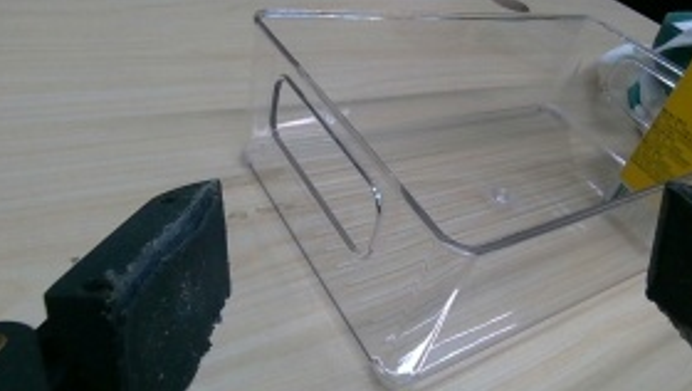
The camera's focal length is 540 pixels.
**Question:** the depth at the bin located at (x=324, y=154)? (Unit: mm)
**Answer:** 235 millimetres, roughly.

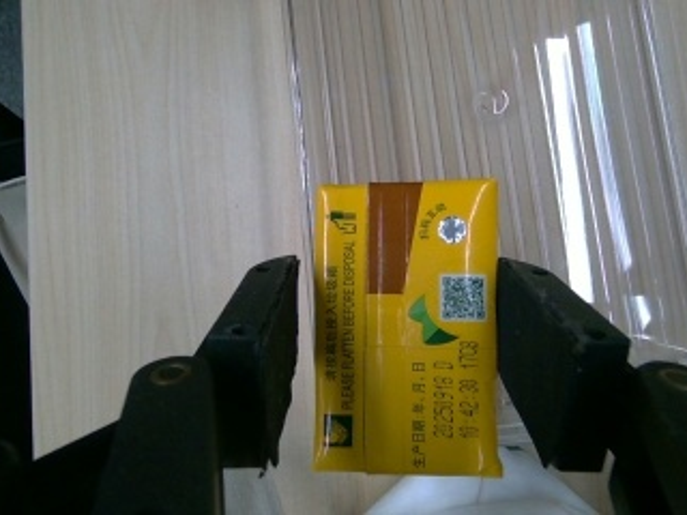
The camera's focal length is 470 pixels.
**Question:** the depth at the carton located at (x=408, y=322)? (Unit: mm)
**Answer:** 85 millimetres, roughly.

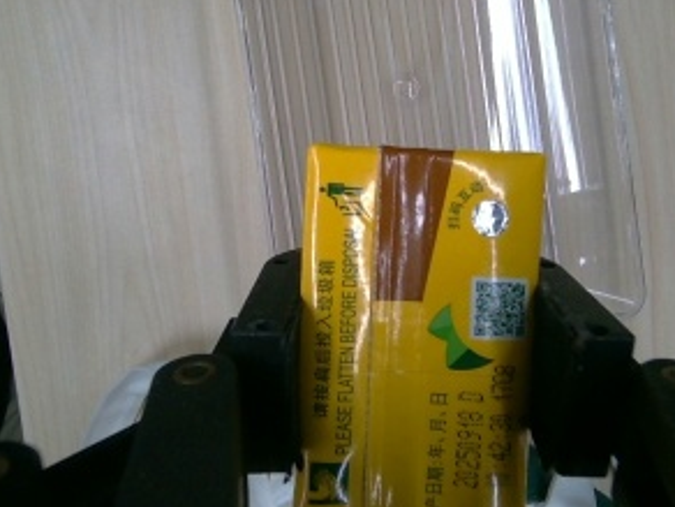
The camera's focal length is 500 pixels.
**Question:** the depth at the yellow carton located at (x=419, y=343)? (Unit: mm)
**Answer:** 82 millimetres, roughly.

